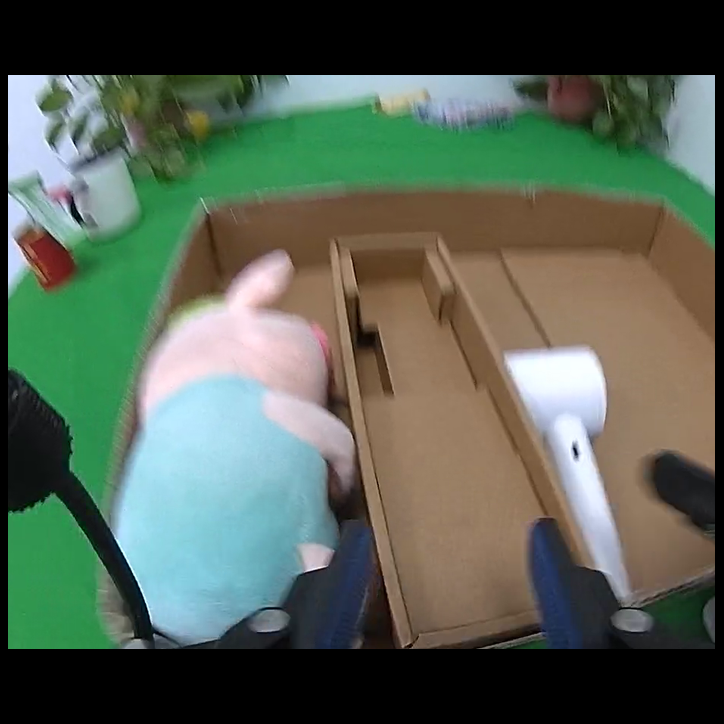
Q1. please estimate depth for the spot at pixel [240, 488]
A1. 14.9 centimeters

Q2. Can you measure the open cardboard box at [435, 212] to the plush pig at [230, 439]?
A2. 30.7 centimeters

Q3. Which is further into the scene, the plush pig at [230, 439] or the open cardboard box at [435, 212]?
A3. The open cardboard box

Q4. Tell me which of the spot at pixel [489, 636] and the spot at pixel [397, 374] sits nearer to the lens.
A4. The spot at pixel [489, 636]

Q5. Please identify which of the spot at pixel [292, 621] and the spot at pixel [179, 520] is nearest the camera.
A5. The spot at pixel [292, 621]

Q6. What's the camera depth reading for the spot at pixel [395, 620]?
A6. 14.3 centimeters

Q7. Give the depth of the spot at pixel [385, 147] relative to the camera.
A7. 71.9 centimeters

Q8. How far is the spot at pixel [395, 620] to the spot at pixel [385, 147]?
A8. 72.8 centimeters

